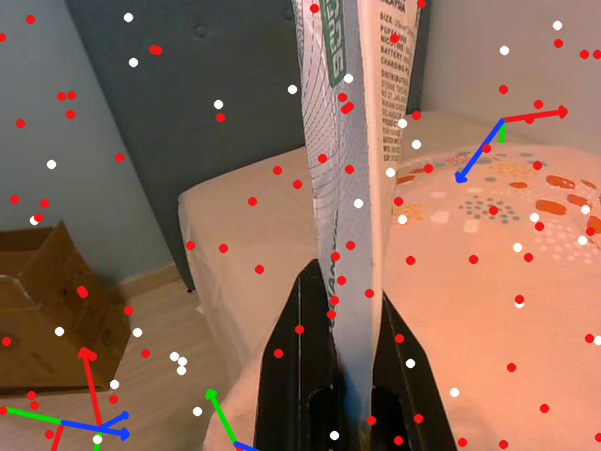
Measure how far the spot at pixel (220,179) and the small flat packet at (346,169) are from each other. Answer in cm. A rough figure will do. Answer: 96 centimetres
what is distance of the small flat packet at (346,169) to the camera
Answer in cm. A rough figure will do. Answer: 7 centimetres
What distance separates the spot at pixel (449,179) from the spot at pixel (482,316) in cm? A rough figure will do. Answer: 23 centimetres
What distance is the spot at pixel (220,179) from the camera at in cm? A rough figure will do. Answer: 99 centimetres
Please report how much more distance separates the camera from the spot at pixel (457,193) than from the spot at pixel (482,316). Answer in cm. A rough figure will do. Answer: 14 centimetres
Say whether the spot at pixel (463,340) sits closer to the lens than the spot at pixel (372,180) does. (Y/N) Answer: N
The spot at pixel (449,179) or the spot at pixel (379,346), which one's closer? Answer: the spot at pixel (379,346)
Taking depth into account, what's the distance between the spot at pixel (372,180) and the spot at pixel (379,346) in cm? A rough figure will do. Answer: 3 centimetres
